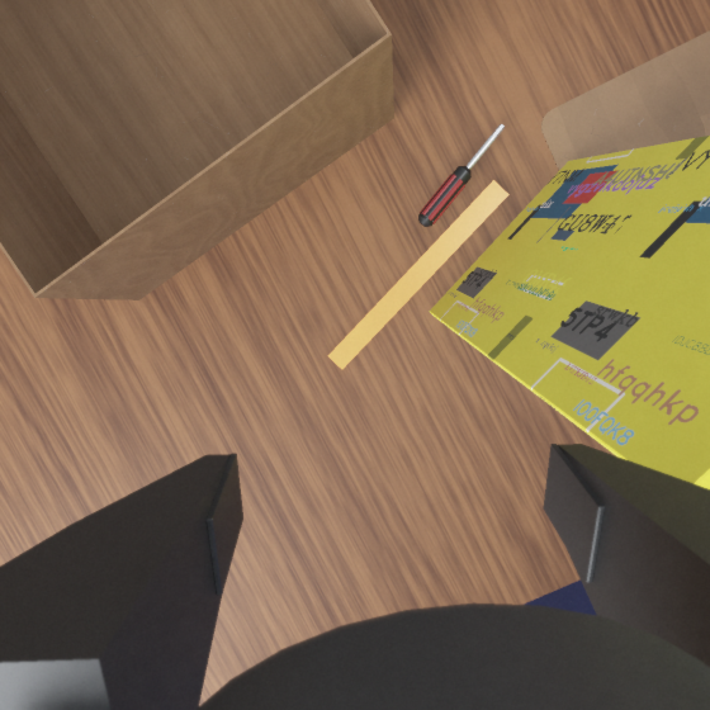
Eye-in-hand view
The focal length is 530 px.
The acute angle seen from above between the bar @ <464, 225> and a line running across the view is 47°.
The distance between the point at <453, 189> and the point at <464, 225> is 2.6 cm.
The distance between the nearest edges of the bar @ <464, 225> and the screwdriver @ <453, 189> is 1.0 cm.
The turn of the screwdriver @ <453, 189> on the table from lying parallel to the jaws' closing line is 49°.
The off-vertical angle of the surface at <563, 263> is 15°.
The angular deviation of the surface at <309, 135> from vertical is 0°.
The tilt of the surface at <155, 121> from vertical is 90°.
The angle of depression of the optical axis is 83°.
